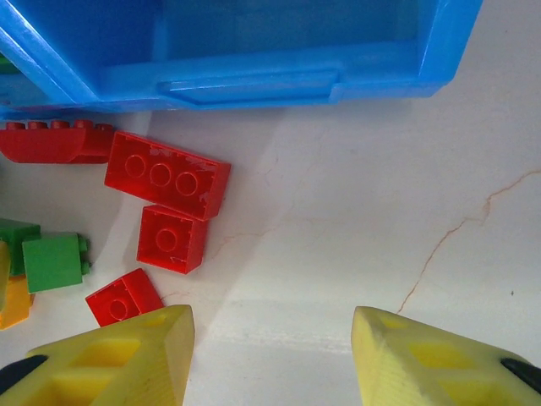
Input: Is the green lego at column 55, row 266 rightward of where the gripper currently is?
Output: nope
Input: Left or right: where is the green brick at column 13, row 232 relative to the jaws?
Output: left
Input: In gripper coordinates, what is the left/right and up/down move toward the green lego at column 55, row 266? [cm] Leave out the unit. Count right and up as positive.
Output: (-13.4, -5.3)
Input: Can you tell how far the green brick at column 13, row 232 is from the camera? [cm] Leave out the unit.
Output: 21.1
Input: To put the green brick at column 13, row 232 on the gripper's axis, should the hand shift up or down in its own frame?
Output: down
